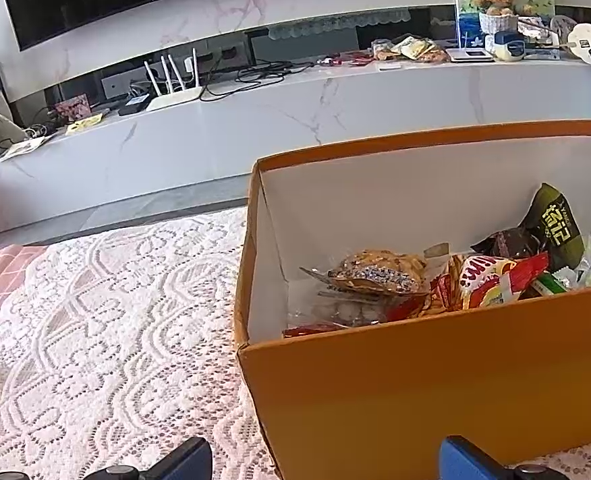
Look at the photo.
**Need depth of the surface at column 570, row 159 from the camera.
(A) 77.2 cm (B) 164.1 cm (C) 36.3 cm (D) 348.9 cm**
C

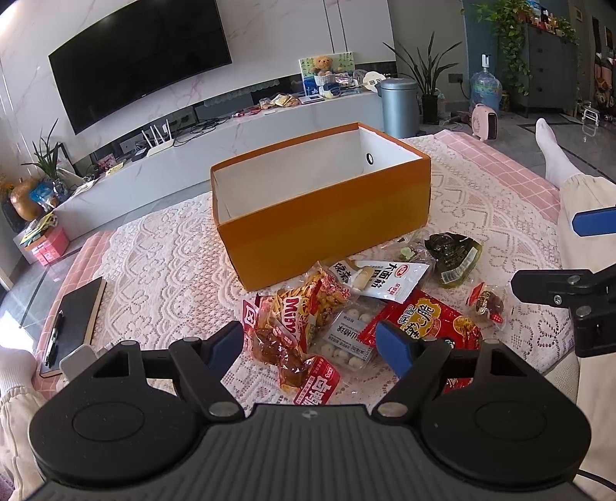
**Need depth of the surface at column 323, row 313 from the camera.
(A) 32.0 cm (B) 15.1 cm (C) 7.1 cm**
A

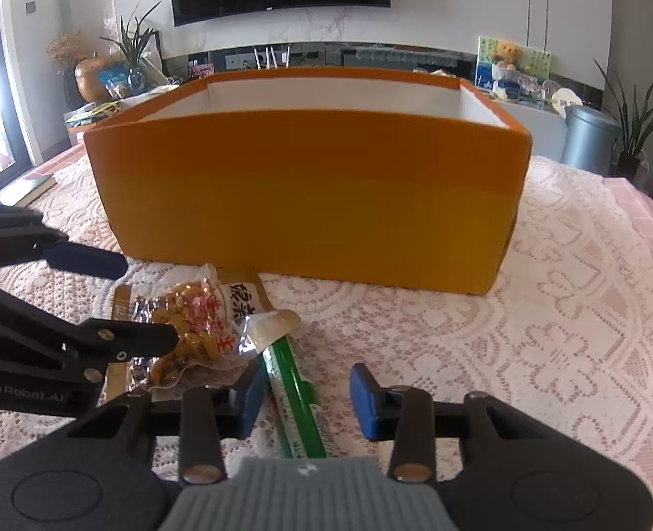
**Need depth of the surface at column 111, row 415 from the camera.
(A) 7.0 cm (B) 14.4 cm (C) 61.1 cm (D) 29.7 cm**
A

